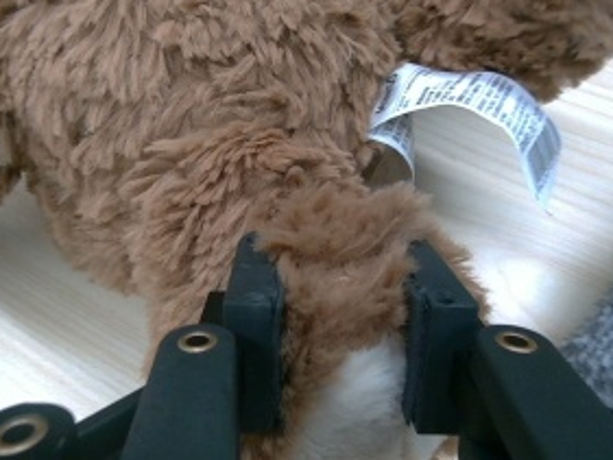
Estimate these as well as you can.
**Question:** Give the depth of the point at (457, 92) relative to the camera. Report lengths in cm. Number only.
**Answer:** 13.4

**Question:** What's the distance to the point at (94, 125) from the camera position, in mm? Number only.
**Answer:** 116

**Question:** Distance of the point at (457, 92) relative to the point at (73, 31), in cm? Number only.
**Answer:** 10.2

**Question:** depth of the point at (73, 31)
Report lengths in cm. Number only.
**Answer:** 11.4

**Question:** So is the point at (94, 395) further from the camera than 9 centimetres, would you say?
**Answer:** yes

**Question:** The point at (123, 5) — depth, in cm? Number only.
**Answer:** 11.6

